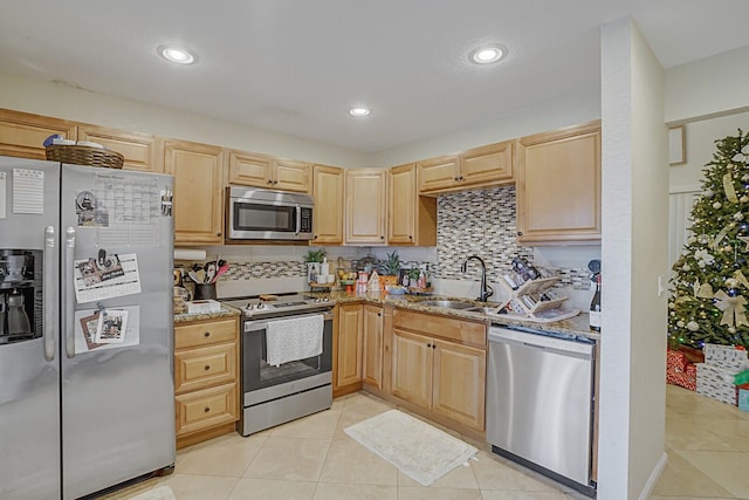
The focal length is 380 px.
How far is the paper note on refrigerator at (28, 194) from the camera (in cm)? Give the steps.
Edges: (28, 169), (28, 214)
Physical size ~ 21.3 cm
Size in the image = 214 - 169 = 45 px
Depth = focal length * physical size / size in the image = 380 * 21.3 / 45 = 179.9 cm
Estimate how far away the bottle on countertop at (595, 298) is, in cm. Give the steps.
Edges: (595, 274), (594, 330)
Physical size ~ 30.8 cm
Size in the image = sqrt((595 - 594)**2 + (330 - 274)**2) = 56 px
Depth = focal length * physical size / size in the image = 380 * 30.8 / 56 = 209.0 cm
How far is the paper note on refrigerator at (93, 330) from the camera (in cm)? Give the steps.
Edges: (74, 332), (139, 327)
Physical size ~ 33.9 cm
Size in the image = sqrt((139 - 74)**2 + (332 - 327)**2) = 65 px
Depth = focal length * physical size / size in the image = 380 * 33.9 / 65 = 198.2 cm
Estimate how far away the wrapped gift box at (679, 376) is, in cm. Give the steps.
Edges: (666, 377), (696, 377)
Physical size ~ 29.1 cm
Size in the image = 696 - 666 = 30 px
Depth = focal length * physical size / size in the image = 380 * 29.1 / 30 = 368.6 cm
